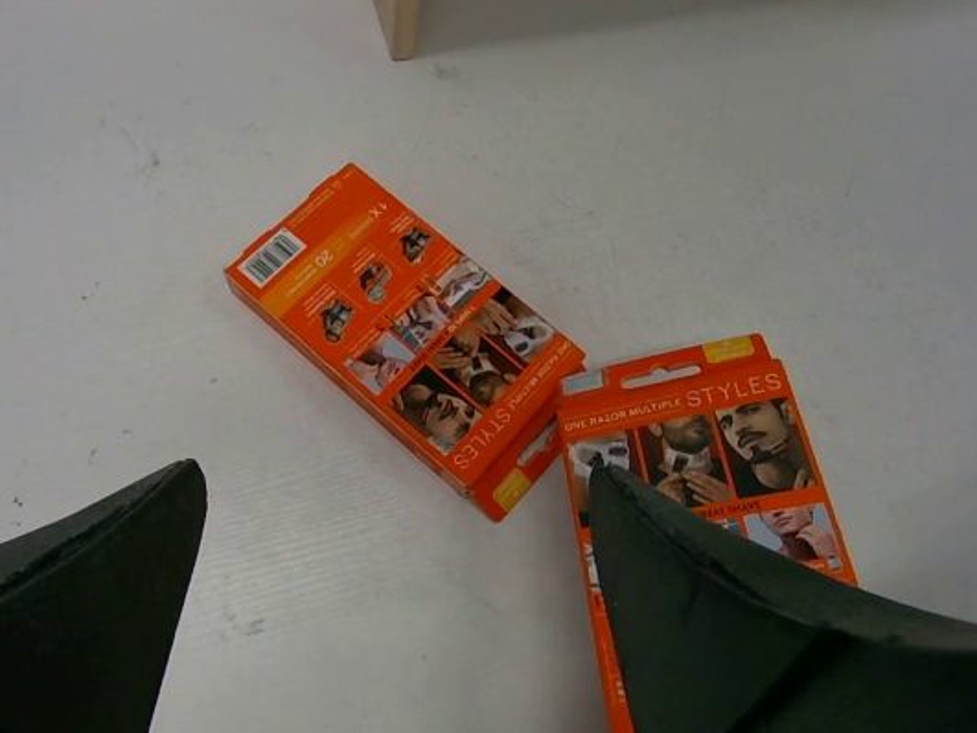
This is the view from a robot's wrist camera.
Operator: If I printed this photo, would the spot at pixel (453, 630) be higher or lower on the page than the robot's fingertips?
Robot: lower
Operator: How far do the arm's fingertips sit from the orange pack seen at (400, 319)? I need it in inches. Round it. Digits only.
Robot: 9
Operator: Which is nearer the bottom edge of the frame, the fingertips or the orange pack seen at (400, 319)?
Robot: the fingertips
